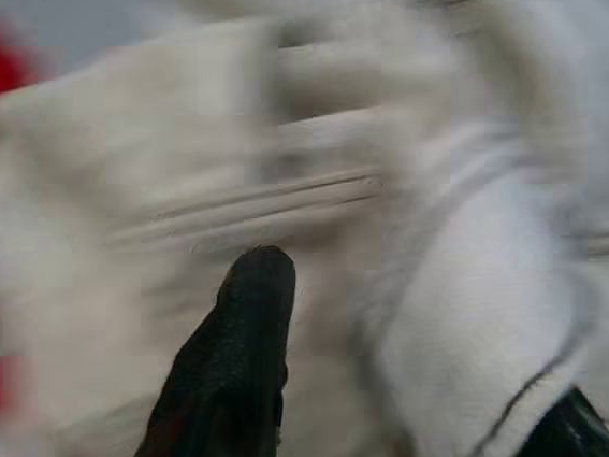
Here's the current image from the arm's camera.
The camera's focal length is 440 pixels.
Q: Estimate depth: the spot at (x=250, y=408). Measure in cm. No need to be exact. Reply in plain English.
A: That's 6 centimeters.
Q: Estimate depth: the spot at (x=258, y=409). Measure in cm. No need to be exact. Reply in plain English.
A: That's 6 centimeters.
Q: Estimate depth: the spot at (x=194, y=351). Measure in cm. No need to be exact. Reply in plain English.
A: That's 7 centimeters.
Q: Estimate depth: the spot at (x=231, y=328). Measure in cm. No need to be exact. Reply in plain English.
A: That's 7 centimeters.
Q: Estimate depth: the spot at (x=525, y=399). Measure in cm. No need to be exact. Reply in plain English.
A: That's 6 centimeters.
